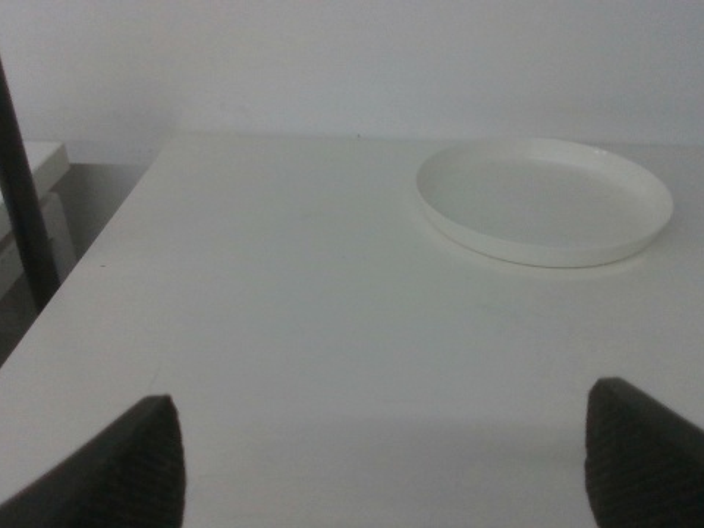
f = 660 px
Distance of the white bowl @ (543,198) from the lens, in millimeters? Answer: Roughly 513 millimeters from the viewpoint.
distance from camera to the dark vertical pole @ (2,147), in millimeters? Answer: 391 millimeters.
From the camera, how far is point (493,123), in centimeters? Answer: Its depth is about 60.9 centimeters.
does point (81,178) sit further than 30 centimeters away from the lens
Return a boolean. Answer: True
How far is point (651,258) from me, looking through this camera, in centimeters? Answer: Looks like 44.0 centimeters.
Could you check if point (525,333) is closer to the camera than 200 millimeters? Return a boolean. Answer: False
